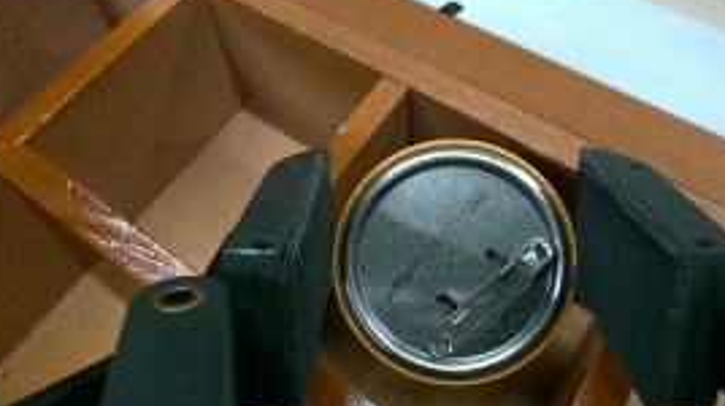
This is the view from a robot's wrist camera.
Operator: vertically in the picture, does the round pin badge go down or up to reach the wooden box seen at column 87, row 77?
Robot: up
Operator: Given a maximum jaw aperture of 2 cm, is the round pin badge narrow enough to be grasped between the jaws?
Robot: No.
Operator: When the wooden box seen at column 87, row 77 is moved to the round pin badge, does it go right or left in the photo?
Robot: right
